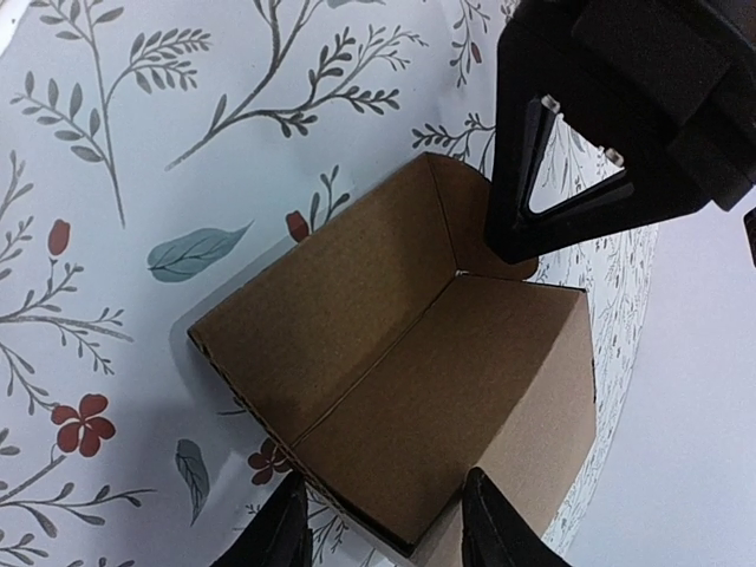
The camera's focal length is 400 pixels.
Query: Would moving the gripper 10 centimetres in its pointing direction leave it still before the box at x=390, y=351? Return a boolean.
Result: false
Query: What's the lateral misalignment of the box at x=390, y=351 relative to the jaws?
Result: right by 0.3 centimetres
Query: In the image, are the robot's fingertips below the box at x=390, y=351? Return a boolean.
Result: true
